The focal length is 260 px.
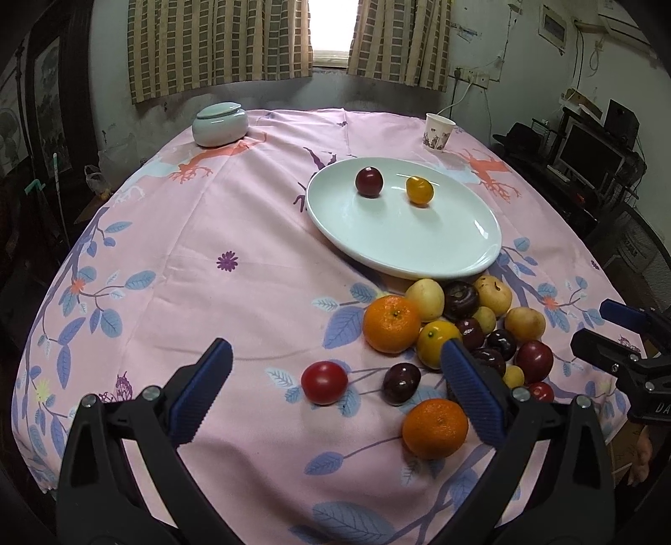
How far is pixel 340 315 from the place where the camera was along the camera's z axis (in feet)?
0.743

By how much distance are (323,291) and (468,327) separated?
13.8cm

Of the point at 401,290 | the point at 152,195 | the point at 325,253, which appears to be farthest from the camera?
the point at 152,195

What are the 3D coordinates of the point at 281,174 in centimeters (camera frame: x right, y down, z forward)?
(-8.6, -14.6, 38.6)

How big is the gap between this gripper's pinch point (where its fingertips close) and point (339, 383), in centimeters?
5.7

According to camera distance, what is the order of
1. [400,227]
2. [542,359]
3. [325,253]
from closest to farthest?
[542,359] → [325,253] → [400,227]

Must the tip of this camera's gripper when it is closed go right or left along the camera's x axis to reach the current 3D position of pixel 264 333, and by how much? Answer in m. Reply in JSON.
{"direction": "left", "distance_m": 0.059}

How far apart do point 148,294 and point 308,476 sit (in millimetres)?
230

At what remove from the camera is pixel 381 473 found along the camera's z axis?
0.418 feet

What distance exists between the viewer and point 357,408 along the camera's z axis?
0.169m

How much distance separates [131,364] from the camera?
0.533ft

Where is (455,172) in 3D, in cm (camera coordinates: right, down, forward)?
(24.4, -19.1, 45.8)

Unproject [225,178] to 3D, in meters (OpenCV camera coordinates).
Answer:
(-0.184, -0.147, 0.386)

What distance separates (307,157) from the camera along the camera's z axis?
0.446 metres

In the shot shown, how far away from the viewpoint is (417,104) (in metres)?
1.068

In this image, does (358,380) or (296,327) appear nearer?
(358,380)

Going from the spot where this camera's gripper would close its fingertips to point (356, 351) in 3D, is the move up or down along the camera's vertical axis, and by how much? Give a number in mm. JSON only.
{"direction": "down", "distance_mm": 34}

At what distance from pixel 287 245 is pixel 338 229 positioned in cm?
6.1

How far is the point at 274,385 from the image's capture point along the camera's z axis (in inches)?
6.99

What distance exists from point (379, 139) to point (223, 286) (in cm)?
49.4

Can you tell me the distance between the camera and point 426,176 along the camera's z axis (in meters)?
0.385

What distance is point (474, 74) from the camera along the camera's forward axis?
923 millimetres

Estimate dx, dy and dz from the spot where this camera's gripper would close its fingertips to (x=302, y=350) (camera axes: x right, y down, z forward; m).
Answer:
(-0.026, 0.033, 0.070)

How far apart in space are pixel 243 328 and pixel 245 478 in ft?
0.418

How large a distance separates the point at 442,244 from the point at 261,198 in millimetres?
250

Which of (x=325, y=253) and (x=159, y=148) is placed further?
(x=159, y=148)

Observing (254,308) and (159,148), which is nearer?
(254,308)
